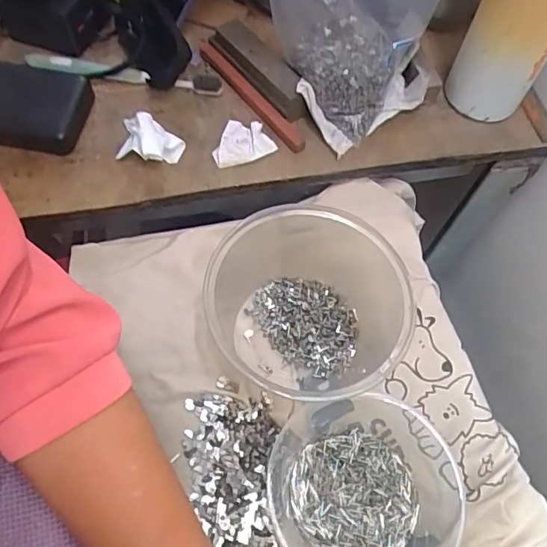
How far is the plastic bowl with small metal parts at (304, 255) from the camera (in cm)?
39.1
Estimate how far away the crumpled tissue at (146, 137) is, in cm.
43.2
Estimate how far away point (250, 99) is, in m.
0.455
